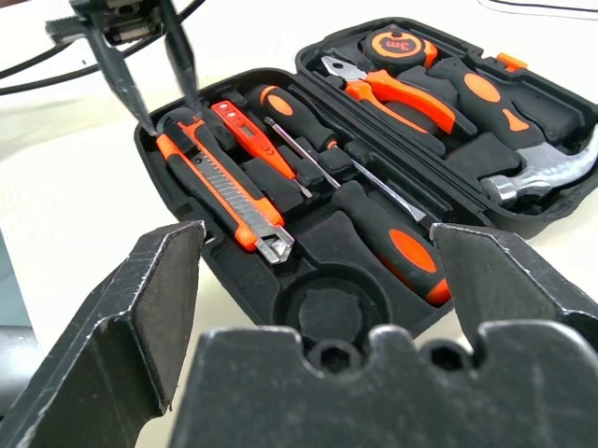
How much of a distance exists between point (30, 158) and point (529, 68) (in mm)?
425

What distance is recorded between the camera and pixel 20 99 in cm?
35.4

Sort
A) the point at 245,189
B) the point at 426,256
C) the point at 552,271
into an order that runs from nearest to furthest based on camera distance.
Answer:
the point at 552,271 < the point at 426,256 < the point at 245,189

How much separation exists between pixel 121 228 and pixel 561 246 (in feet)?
0.96

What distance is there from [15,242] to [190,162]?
0.14 m

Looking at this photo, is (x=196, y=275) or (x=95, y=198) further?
(x=95, y=198)

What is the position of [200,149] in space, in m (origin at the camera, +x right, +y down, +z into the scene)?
(-0.067, -0.052, 0.262)

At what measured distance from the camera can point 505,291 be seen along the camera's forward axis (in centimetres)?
6.9

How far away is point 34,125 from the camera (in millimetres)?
330

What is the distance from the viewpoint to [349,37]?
0.35 m

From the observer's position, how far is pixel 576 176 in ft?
0.75

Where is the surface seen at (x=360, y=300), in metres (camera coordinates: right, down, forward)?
(0.035, 0.041, 0.195)

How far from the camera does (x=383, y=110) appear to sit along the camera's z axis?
27.4 cm

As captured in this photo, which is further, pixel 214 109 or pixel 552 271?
pixel 214 109

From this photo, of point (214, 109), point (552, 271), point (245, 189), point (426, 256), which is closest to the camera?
point (552, 271)

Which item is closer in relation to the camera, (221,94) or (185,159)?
(185,159)

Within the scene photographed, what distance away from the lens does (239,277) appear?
0.20 meters

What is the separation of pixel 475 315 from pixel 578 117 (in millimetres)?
265

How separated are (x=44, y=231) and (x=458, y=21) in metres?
0.43

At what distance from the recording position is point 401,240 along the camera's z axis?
0.21m

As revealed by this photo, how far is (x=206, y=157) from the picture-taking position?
0.26m

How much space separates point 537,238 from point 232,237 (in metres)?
0.20

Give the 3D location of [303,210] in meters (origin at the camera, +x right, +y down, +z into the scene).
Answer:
(0.006, -0.008, 0.242)
